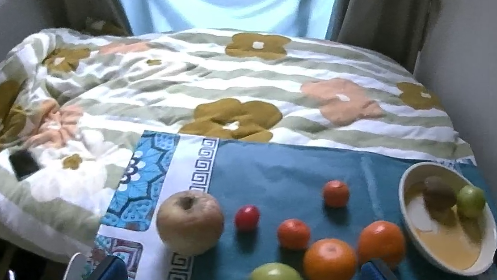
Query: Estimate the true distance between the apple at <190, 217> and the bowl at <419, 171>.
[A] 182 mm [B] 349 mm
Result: B
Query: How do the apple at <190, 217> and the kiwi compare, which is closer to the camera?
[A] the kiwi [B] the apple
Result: B
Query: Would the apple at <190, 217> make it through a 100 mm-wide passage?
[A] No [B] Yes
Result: B
